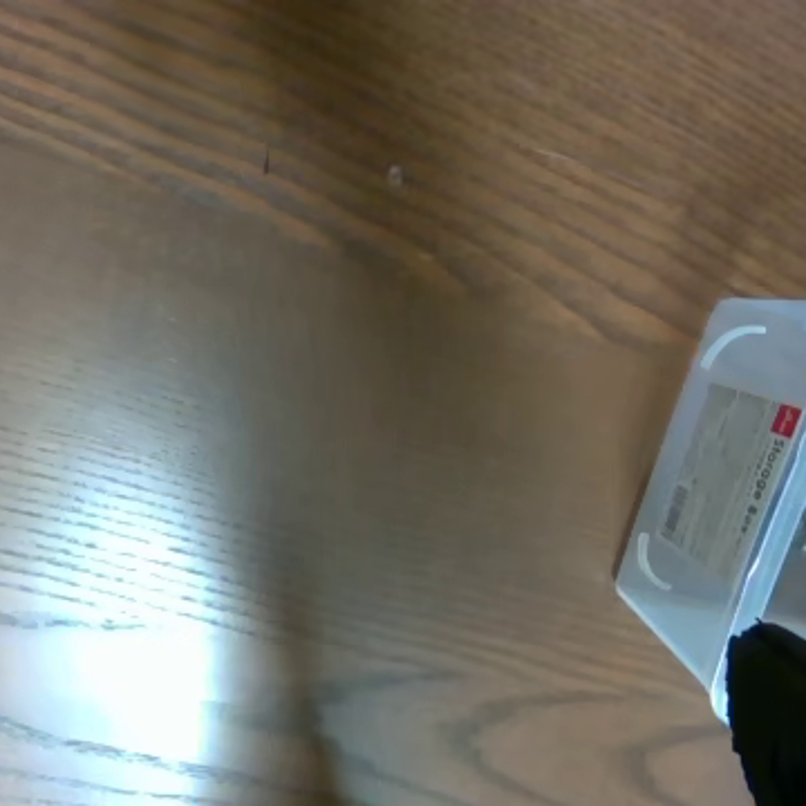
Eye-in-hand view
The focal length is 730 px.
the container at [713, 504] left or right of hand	right
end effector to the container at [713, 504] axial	20.2 centimetres
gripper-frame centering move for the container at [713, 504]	right by 15.0 centimetres / down by 11.2 centimetres
